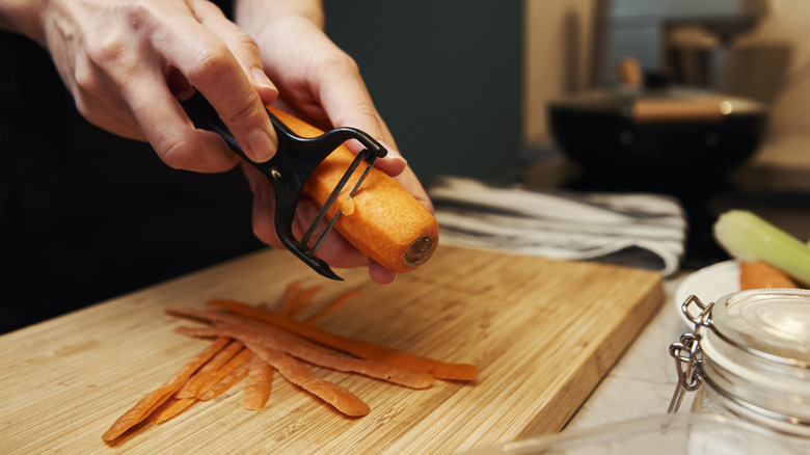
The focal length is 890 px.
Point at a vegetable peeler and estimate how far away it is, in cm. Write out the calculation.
Location: (295, 174)
Edge pixels: (197, 92), (339, 213)
Apparent size = sqrt((339 - 197)**2 + (213 - 92)**2) = 187 px
Actual size ~ 10.7 cm
Distance = focal length * actual size / apparent size = 890 * 10.7 / 187 = 50.9 cm
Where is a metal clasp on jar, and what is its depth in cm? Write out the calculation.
Location: (689, 350)
Edge pixels: (676, 411), (698, 298)
Apparent size = sqrt((698 - 676)**2 + (411 - 298)**2) = 115 px
Actual size ~ 5.8 cm
Distance = focal length * actual size / apparent size = 890 * 5.8 / 115 = 44.9 cm
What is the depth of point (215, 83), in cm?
48.3
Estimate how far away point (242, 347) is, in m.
0.577
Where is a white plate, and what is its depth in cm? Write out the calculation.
Location: (708, 285)
Edge pixels: (675, 303), (738, 267)
Apparent size = sqrt((738 - 675)**2 + (303 - 267)**2) = 73 px
Actual size ~ 5.1 cm
Distance = focal length * actual size / apparent size = 890 * 5.1 / 73 = 62.2 cm
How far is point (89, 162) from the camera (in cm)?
74.3
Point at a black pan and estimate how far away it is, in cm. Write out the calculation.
Location: (656, 132)
Edge pixels: (552, 130), (762, 132)
Apparent size = sqrt((762 - 552)**2 + (132 - 130)**2) = 210 px
Actual size ~ 24.4 cm
Distance = focal length * actual size / apparent size = 890 * 24.4 / 210 = 103.4 cm
